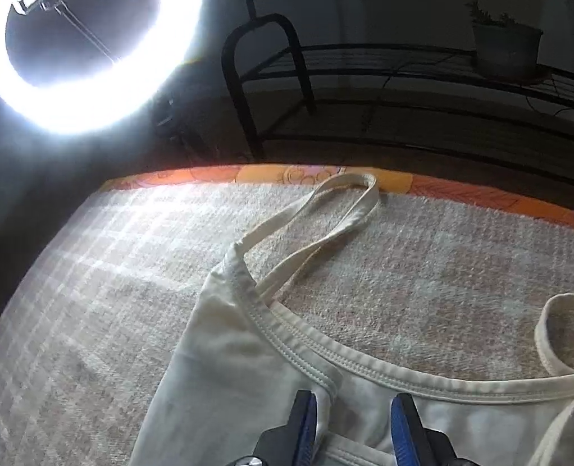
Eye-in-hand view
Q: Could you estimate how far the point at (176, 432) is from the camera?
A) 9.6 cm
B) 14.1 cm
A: B)
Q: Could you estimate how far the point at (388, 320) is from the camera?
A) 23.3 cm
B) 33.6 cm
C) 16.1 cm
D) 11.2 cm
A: C)
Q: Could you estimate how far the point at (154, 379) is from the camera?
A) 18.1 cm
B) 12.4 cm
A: A)
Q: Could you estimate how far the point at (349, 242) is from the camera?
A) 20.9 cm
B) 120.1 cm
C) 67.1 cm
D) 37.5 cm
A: A)
